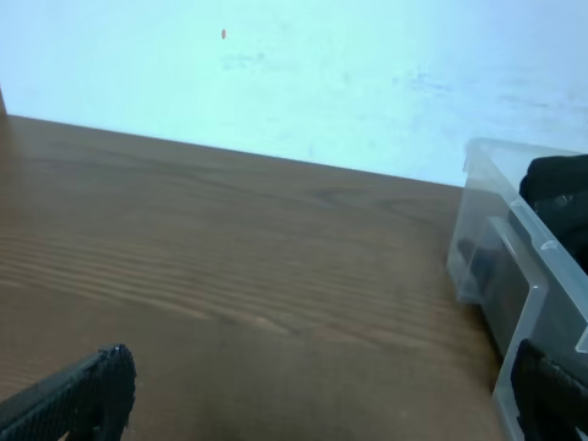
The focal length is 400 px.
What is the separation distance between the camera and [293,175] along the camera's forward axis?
571 millimetres

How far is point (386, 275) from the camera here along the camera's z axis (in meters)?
0.399

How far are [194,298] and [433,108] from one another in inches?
16.48

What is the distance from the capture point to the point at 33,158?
1.751 feet

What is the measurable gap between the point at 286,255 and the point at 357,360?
0.141 metres

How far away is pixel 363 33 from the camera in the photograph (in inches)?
20.56

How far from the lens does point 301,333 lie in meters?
0.322

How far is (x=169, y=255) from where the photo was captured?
39.0 centimetres

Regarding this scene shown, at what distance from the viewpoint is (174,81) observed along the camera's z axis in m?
0.592

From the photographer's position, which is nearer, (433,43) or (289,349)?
(289,349)

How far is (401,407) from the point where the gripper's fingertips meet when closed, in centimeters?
21.5

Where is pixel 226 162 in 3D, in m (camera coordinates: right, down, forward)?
(-0.098, -0.085, 0.587)

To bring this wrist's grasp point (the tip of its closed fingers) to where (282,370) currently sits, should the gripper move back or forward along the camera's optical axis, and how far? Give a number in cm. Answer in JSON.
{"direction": "forward", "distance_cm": 19.5}

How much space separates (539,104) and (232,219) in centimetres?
44.7

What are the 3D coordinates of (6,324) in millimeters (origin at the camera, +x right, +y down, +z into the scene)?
(-212, 76, 302)

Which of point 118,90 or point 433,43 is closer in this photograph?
point 433,43

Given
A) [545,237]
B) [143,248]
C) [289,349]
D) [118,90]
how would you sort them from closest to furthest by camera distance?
1. [545,237]
2. [289,349]
3. [143,248]
4. [118,90]

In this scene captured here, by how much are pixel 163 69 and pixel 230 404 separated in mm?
491

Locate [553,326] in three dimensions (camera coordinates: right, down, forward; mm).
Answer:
(155, 64, 228)

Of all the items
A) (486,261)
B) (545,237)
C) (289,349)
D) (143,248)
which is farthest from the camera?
(143,248)

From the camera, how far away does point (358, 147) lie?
59.9 centimetres

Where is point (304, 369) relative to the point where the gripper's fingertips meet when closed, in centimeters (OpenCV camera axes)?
(0.4, 7.6, 19.8)

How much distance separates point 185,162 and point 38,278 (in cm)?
26.9

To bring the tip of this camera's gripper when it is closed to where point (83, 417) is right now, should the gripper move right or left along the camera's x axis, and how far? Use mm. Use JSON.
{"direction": "left", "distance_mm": 46}

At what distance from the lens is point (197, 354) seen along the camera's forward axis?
0.295m

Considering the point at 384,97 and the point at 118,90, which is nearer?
the point at 384,97

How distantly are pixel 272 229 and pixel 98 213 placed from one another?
0.188 meters
